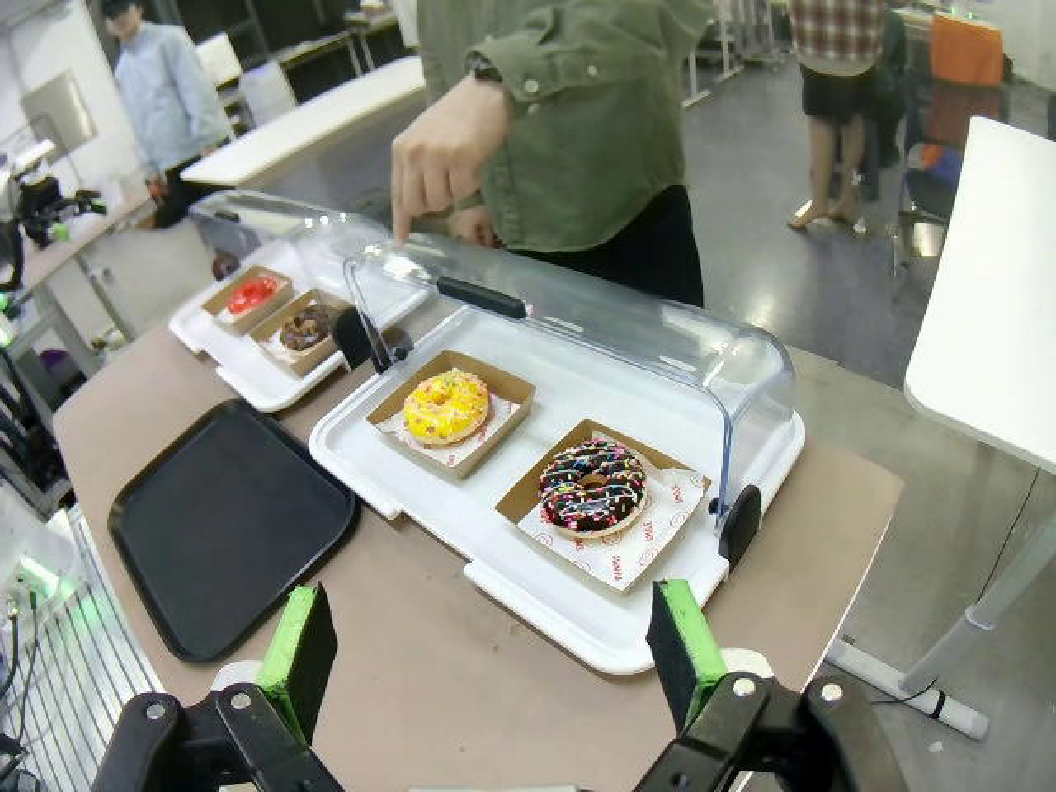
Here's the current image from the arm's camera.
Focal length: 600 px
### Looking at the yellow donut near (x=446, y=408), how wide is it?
Approximately 9.0 centimetres

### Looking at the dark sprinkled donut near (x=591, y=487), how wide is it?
Approximately 8.9 centimetres

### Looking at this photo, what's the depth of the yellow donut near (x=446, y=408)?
Approximately 60.4 centimetres

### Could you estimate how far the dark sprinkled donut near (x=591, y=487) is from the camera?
Approximately 50.8 centimetres

